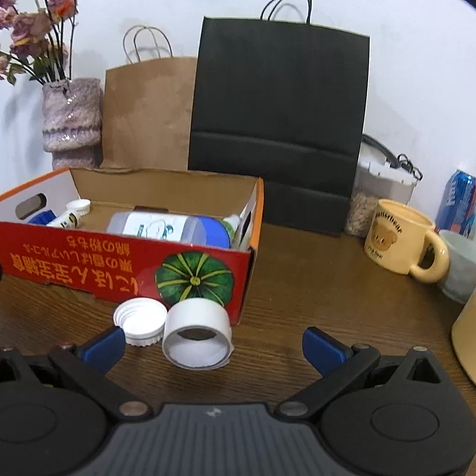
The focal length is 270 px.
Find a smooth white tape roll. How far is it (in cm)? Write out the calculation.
Pixel: (194, 319)
Edges: (163, 334), (231, 334)
Size in the image = 231 − 163 = 68 px
Physical size ≈ 4.0 cm
Distance from the camera = focal length × physical size / size in the image = 270 × 4.0 / 68 = 15.9 cm
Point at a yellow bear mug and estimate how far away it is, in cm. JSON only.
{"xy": [400, 237], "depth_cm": 29.7}
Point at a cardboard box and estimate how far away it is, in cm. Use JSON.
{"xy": [117, 268], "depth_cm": 20.8}
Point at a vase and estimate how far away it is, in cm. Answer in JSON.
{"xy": [72, 114], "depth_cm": 41.4}
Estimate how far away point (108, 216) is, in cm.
40.1
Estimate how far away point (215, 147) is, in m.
0.389
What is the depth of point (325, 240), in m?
0.387
